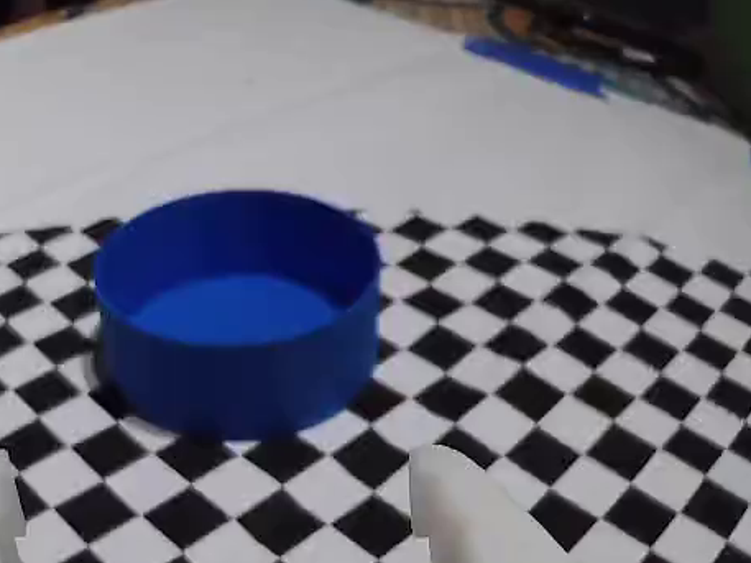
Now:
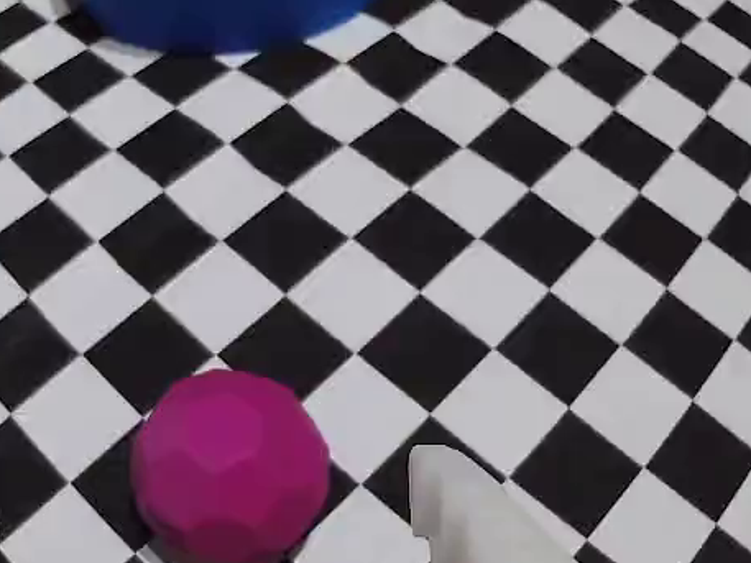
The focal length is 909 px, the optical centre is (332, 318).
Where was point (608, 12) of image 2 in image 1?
[553, 402]
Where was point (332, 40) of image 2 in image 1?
[320, 433]
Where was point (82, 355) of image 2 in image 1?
out of view
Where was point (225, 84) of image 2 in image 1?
[232, 468]
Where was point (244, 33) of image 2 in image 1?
[247, 423]
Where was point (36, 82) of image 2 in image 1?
[74, 448]
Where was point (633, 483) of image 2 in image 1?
out of view
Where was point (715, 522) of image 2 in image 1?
out of view
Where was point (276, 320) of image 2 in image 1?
out of view
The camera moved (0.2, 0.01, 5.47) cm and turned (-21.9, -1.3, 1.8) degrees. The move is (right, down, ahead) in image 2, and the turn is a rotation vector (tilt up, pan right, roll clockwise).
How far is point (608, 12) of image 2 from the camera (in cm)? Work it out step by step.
Same point in image 1: (553, 402)
Lens distortion: too large to triangulate
Depth ≈ 24.2 cm
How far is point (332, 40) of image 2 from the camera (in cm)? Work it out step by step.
Same point in image 1: (320, 433)
Lens distortion: too large to triangulate
Depth ≈ 23.4 cm
